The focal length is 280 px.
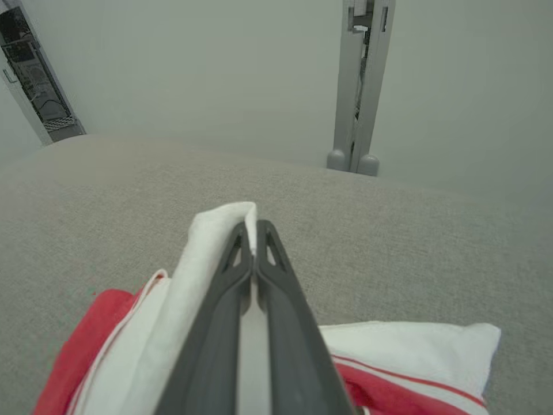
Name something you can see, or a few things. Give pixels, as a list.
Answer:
- white cloth [208,253]

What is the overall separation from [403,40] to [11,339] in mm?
622

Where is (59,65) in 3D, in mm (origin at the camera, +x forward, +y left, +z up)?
(839, 708, 468)

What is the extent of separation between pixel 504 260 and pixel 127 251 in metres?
0.318

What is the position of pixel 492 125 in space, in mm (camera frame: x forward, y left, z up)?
(507, -357, 136)

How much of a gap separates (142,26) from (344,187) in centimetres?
65.0

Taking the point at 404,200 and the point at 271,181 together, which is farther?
the point at 271,181

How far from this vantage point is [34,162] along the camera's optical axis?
1.418ft

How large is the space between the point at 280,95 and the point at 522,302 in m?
0.537

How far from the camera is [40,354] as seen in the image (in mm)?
183

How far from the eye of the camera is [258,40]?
0.564 m

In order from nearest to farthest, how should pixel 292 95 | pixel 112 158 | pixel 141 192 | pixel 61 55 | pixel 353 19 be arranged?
1. pixel 141 192
2. pixel 112 158
3. pixel 353 19
4. pixel 292 95
5. pixel 61 55

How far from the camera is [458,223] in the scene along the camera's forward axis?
279 mm

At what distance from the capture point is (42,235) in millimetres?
276

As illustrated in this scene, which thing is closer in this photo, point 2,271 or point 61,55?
point 2,271

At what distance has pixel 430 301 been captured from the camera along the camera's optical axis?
0.210m

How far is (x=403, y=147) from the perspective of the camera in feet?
1.934

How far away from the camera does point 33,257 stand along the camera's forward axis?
0.827 ft
